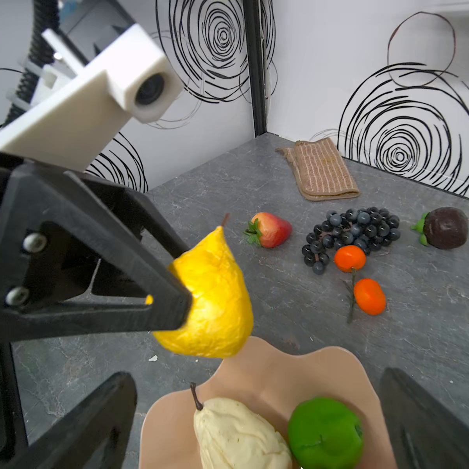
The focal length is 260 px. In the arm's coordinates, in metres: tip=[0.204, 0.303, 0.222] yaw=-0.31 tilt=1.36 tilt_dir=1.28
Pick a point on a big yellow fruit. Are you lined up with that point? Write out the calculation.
Big yellow fruit: pixel (214, 333)
Where the gripper would land if lowered vertically: below the picture
Offset right in the picture ≈ -0.017 m
Offset up in the picture ≈ 0.022 m
Picture right, in the arm's axes = (cos(yaw), sin(yaw)) = (cos(-0.31), sin(-0.31)) = (0.952, -0.305)
Picture up, in the arm's axes = (-sin(yaw), cos(yaw)) = (0.305, 0.952)
Move = offset right × picture right + offset up × picture up = -0.017 × (0.952, -0.305) + 0.022 × (0.305, 0.952) = (-0.009, 0.026) m
Goal = tip + move = (0.204, 0.303) + (-0.009, 0.026) = (0.195, 0.329) m
Length of the move = √((-0.009)² + 0.026²) = 0.028 m
Lined up (within 0.02 m)? 0.028 ≥ 0.02, so no
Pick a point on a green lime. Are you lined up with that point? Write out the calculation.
Green lime: pixel (326, 435)
Where the gripper would land if lowered vertically: below the picture
Offset right in the picture ≈ 0.041 m
Offset up in the picture ≈ 0.023 m
Picture right, in the arm's axes = (cos(yaw), sin(yaw)) = (cos(-0.31), sin(-0.31)) = (0.952, -0.305)
Picture up, in the arm's axes = (-sin(yaw), cos(yaw)) = (0.305, 0.952)
Move = offset right × picture right + offset up × picture up = 0.041 × (0.952, -0.305) + 0.023 × (0.305, 0.952) = (0.046, 0.009) m
Goal = tip + move = (0.204, 0.303) + (0.046, 0.009) = (0.250, 0.312) m
Length of the move = √(0.046² + 0.009²) = 0.047 m
Lined up (within 0.02 m)? 0.047 ≥ 0.02, so no
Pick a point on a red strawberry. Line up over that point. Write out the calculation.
Red strawberry: pixel (269, 230)
Where the gripper would land if lowered vertically: below the picture
Offset right in the picture ≈ 0.008 m
Offset up in the picture ≈ 0.287 m
Picture right, in the arm's axes = (cos(yaw), sin(yaw)) = (cos(-0.31), sin(-0.31)) = (0.952, -0.305)
Picture up, in the arm's axes = (-sin(yaw), cos(yaw)) = (0.305, 0.952)
Move = offset right × picture right + offset up × picture up = 0.008 × (0.952, -0.305) + 0.287 × (0.305, 0.952) = (0.095, 0.271) m
Goal = tip + move = (0.204, 0.303) + (0.095, 0.271) = (0.299, 0.574) m
Length of the move = √(0.095² + 0.271²) = 0.287 m
Already lined up (within 0.02 m)? 0.287 ≥ 0.02, so no
